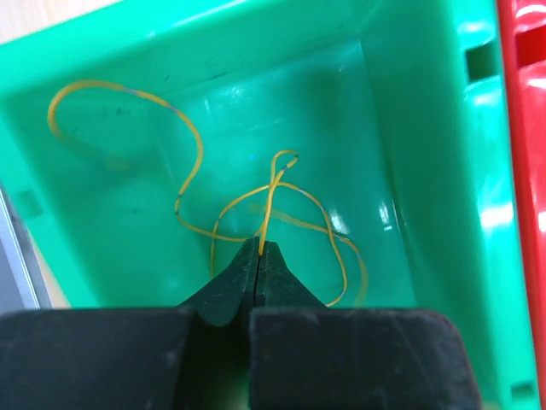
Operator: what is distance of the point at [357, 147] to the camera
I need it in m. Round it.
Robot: 0.15 metres
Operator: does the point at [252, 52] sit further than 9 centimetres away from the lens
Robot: Yes
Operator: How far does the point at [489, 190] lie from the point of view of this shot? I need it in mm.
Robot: 77 millimetres
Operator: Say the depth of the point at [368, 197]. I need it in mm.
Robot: 156 millimetres
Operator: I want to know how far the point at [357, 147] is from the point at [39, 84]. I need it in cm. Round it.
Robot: 12 centimetres
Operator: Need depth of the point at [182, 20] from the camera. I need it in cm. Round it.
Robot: 7 centimetres
